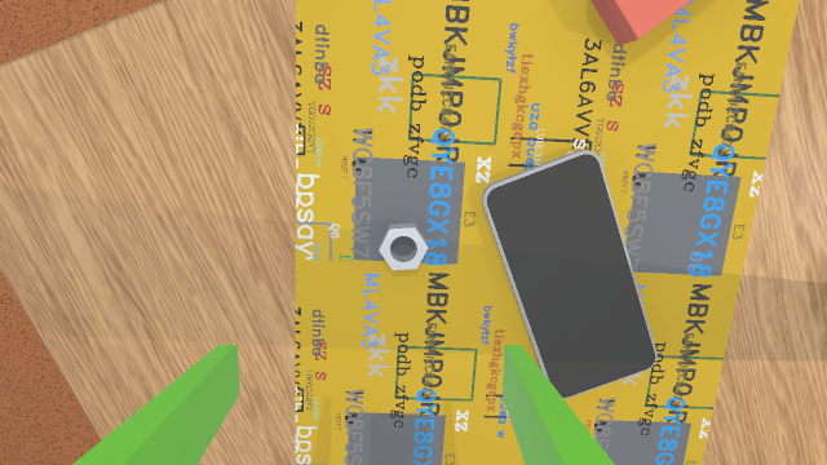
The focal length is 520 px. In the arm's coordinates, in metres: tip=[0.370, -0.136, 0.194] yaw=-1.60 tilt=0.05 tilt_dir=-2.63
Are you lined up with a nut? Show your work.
Nut: pixel (403, 260)
Going straight down, the gripper lands at: (386, 217)
Error right in the image ≈ 0.011 m
Error up in the image ≈ -0.025 m
Image right, in the arm's axes = (cos(yaw), sin(yaw)) = (cos(-1.60), sin(-1.60)) = (-0.029, -1.000)
Image up, in the arm's axes = (-sin(yaw), cos(yaw)) = (1.000, -0.029)
Move = error right × image right + error up × image up = 0.011 × (-0.029, -1.000) + (-0.025) × (1.000, -0.029) = (-0.025, -0.010) m
Target = tip + move = (0.370, -0.136) + (-0.025, -0.010) = (0.345, -0.146) m
Distance to move = √((-0.025)² + (-0.010)²) = 0.027 m
Lined up (within 0.02 m)? 0.027 ≥ 0.02, so no
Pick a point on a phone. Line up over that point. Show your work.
Phone: pixel (571, 273)
Going straight down, the gripper lands at: (386, 217)
Error right in the image ≈ 0.115 m
Error up in the image ≈ -0.034 m
Image right, in the arm's axes = (cos(yaw), sin(yaw)) = (cos(-1.60), sin(-1.60)) = (-0.029, -1.000)
Image up, in the arm's axes = (-sin(yaw), cos(yaw)) = (1.000, -0.029)
Move = error right × image right + error up × image up = 0.115 × (-0.029, -1.000) + (-0.034) × (1.000, -0.029) = (-0.037, -0.114) m
Target = tip + move = (0.370, -0.136) + (-0.037, -0.114) = (0.333, -0.250) m
Distance to move = √((-0.037)² + (-0.114)²) = 0.120 m
Lined up before the move (within 0.02 m)? 0.120 ≥ 0.02, so no
